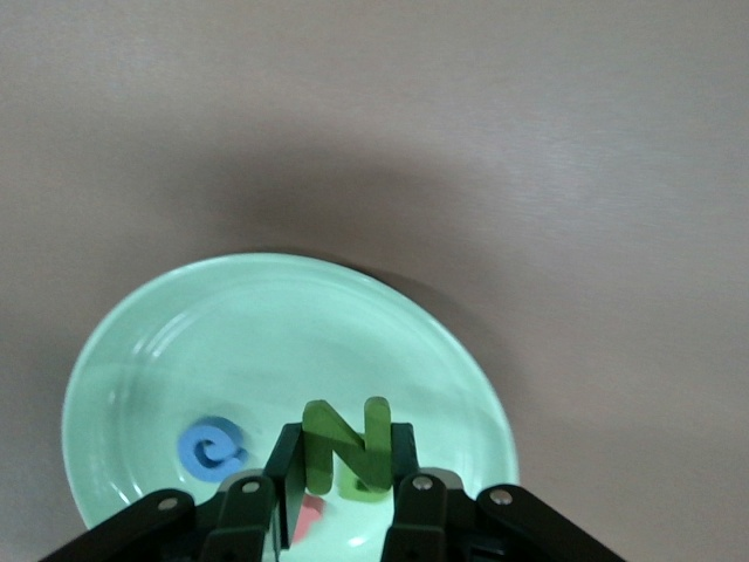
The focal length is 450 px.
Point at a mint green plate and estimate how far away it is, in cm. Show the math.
Position in the image: (242, 338)
Opposite edges: (66, 398), (476, 364)
Size in the image = sqrt((476 - 66)**2 + (398 - 364)**2) = 411 px
Physical size ~ 17.5 cm
Depth = focal length * physical size / size in the image = 450 * 17.5 / 411 = 19.2 cm
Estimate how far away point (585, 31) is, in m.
0.164
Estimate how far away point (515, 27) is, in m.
0.167
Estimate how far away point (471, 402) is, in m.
0.190
